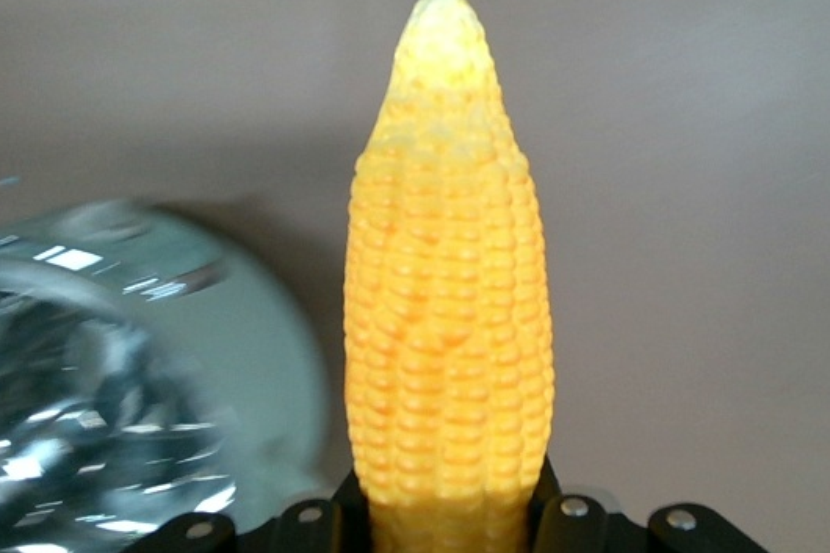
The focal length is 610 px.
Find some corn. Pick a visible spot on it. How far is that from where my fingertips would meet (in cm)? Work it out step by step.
Where the fingertips would meet: pixel (458, 456), depth ≈ 16.4 cm
Corn: pixel (448, 310), depth ≈ 11.1 cm
Ahead = object depth - fingertip depth = 11.1 - 16.4 = -5.3 cm
Right of the fingertips ≈ 0.2 cm
Down from the fingertips ≈ -4.6 cm
Distance = √(ahead² + right² + down²) = √((-5.3)² + 0.2² + (-4.6)²) = 7.0 cm
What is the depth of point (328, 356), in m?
0.416
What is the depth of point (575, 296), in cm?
39.8
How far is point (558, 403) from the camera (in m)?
0.413
